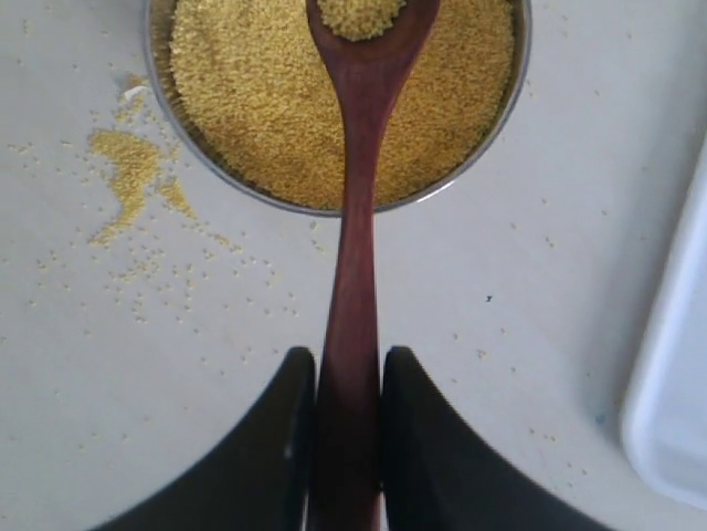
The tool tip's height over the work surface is 14.5 cm.
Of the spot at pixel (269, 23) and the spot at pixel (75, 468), the spot at pixel (269, 23) is higher.
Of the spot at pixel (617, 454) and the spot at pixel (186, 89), the spot at pixel (617, 454) is lower.
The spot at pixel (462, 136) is 5.3 cm above the work surface.
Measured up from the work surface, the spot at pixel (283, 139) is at 5.1 cm.
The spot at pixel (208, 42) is 5.2 cm above the work surface.
